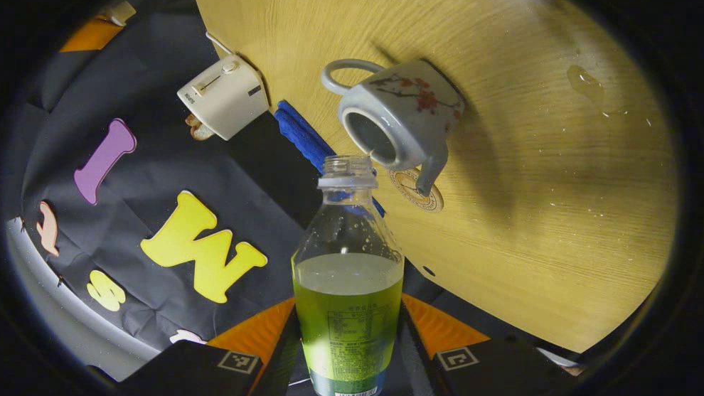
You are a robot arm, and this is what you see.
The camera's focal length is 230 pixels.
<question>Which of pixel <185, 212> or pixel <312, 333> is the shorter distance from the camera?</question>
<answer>pixel <312, 333></answer>
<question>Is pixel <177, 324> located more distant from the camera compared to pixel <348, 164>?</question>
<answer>yes</answer>
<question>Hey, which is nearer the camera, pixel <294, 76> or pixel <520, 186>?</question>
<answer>pixel <520, 186></answer>
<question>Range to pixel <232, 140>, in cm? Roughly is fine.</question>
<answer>53 centimetres</answer>
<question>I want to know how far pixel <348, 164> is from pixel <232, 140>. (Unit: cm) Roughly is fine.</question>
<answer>56 centimetres</answer>
